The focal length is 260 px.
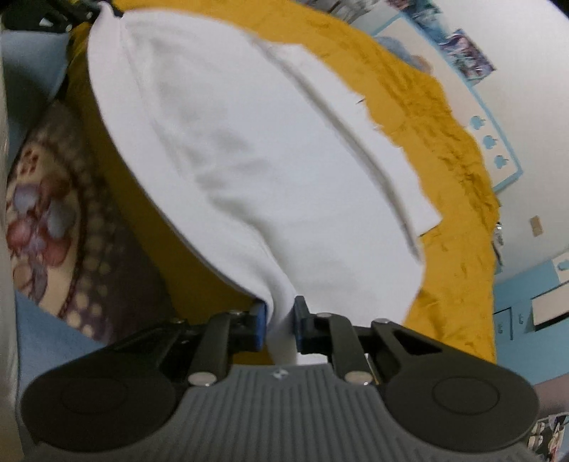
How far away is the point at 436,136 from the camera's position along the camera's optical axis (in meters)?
1.13

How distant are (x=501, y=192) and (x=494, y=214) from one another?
1.424ft

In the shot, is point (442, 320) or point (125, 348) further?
point (442, 320)

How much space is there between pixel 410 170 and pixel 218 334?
60.7cm

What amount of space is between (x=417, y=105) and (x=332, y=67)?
2.961 ft

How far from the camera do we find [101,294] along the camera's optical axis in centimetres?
19.9

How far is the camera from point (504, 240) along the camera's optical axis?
63.22 inches

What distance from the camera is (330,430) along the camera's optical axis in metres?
0.04

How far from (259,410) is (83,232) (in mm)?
252

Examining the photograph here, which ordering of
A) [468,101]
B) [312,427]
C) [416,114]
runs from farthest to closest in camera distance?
[468,101]
[416,114]
[312,427]

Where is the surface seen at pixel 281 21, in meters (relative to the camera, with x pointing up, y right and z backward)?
(0.650, -0.009, -0.592)

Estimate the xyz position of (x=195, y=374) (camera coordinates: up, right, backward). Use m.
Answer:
(-0.034, -0.022, -0.059)

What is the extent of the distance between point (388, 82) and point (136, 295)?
1.35 metres

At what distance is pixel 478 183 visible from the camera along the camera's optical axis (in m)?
1.22

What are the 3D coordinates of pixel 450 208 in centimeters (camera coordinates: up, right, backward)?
(9.4, 49.9, -68.5)

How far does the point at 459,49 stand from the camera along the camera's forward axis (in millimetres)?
1253

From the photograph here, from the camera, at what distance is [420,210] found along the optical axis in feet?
1.60

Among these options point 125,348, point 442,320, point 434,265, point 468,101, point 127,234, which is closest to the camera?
point 125,348

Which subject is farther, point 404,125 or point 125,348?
point 404,125

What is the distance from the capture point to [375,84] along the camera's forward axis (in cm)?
85.3

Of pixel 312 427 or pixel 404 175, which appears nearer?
pixel 312 427

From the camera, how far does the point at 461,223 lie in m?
0.71

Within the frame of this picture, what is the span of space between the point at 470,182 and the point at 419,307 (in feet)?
4.38
